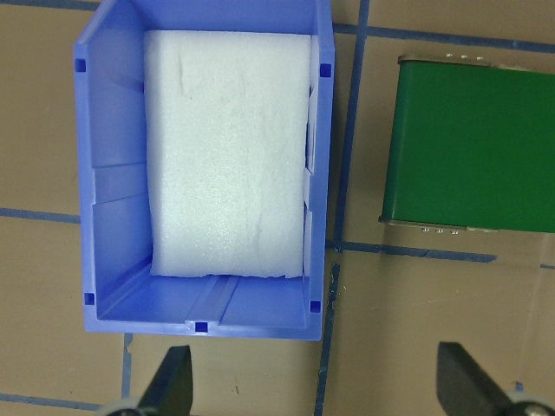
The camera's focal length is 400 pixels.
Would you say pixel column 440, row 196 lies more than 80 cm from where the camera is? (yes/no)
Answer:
no
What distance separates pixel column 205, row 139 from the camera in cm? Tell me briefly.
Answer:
Close to 42.4 cm.
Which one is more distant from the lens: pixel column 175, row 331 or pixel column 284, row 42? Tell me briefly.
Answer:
Pixel column 284, row 42 is further.
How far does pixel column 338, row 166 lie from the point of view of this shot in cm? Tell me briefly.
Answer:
Somewhere near 45.8 cm.
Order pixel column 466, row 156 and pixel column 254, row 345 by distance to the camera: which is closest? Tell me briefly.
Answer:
It's pixel column 466, row 156.
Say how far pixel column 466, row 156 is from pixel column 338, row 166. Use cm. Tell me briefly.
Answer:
I'd say 13.4 cm.
